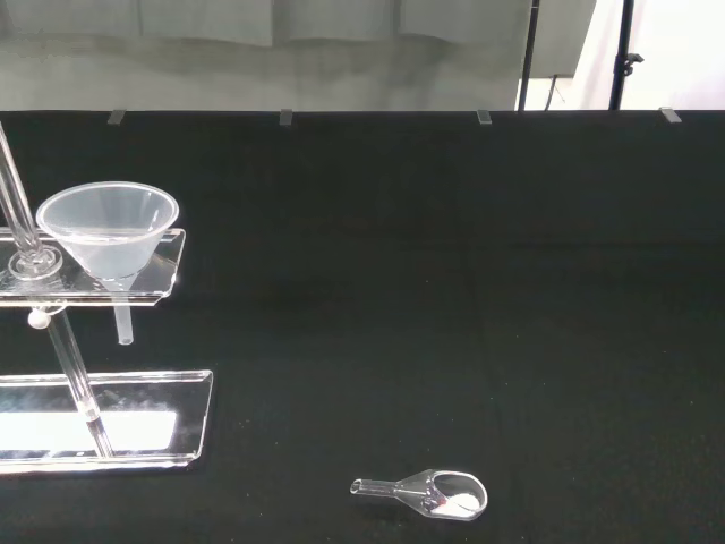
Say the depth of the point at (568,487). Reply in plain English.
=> The camera's distance to the point at (568,487) comes out to 560mm.
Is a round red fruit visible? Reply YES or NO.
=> NO
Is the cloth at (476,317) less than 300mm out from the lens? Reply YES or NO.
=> NO
